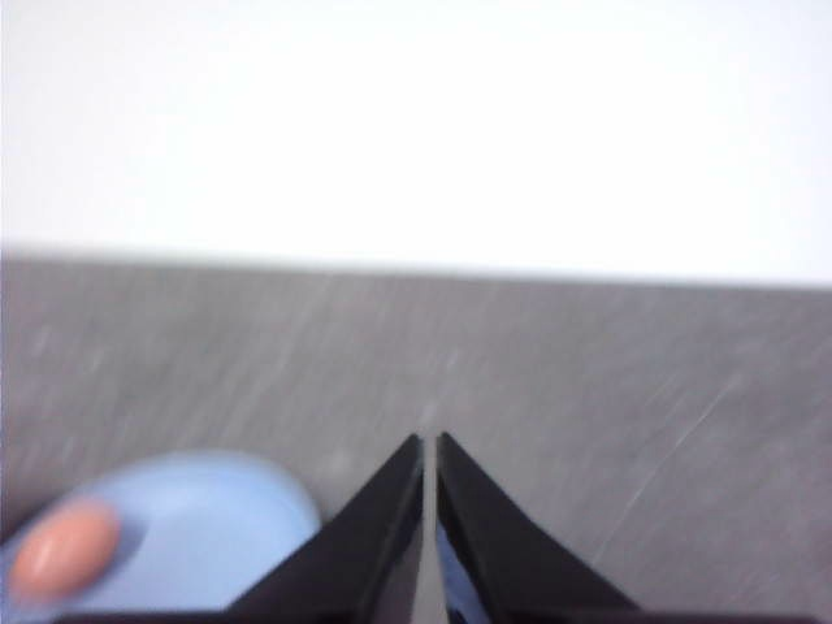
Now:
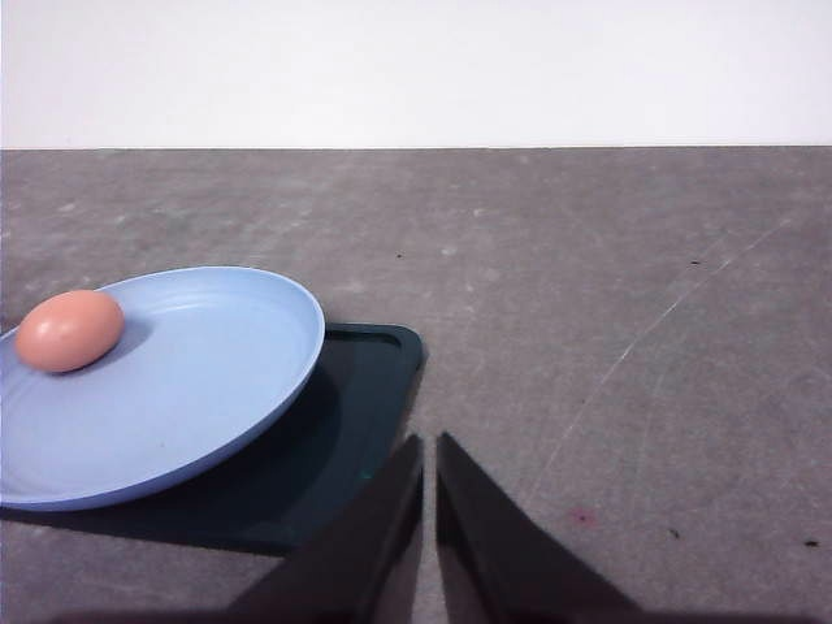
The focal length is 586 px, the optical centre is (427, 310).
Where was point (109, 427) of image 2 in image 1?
out of view
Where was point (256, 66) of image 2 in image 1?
[236, 188]
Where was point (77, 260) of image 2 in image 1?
[57, 417]
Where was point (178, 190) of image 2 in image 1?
[156, 318]
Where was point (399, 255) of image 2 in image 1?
[381, 417]
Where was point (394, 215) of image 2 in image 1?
[374, 360]
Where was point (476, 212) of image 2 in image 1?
[452, 359]
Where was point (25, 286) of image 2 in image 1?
[6, 453]
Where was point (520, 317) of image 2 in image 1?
hidden
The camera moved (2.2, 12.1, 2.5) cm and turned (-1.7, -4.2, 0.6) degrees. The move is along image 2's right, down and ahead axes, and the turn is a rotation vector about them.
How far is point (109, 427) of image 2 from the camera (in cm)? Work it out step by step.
In image 1: out of view, so can't triangulate
Depth by eye ≈ 31.0 cm
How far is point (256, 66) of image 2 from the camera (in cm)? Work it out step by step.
In image 1: (236, 188)
Lens distortion: small
Without the rotation = (236, 188) rotated by (1.7, 4.2, -0.6) degrees = (280, 174)
Parallax in y = 174 − 66 = 108 px
Pixels from centre = 174 − 310 = -136 px
Depth = (focal length × move down − pixels from centre × move ahead) ÷ parallax = (586 × 12.1 − (-136) × 2.5) ÷ 108 = (7090.6 − (-340)) ÷ 108 = 7430.6 ÷ 108 = 68.8 cm
